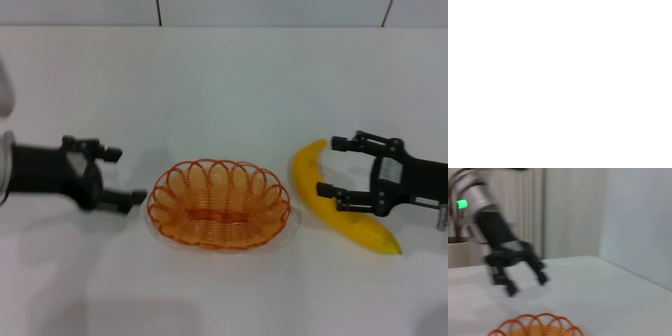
For this image, determine the depth of the potted plant at 449,247.
83.5 inches
Need to know the nearer one: the point at 567,192 or the point at 539,290.
the point at 539,290
whats closer to the camera the point at 654,203 or the point at 594,301
the point at 594,301
Tell me the distance between the camera and the point at 588,174.
44.2 inches
Tell me the distance from the viewpoint to the point at 644,249.
27.1 inches
